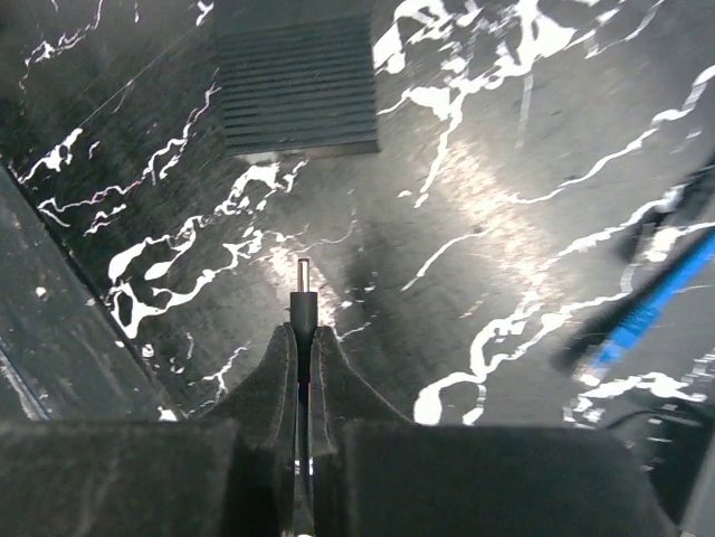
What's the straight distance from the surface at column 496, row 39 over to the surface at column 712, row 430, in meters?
Around 0.195 meters, point to point.
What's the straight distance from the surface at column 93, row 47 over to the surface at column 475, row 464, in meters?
Around 0.268 meters, point to point.
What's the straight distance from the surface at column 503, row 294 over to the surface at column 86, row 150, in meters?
Around 0.215 meters, point to point.
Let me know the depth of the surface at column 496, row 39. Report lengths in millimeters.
Maybe 216 millimeters.
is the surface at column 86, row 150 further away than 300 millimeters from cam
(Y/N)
N
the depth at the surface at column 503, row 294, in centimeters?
It's 22.7 centimeters away.
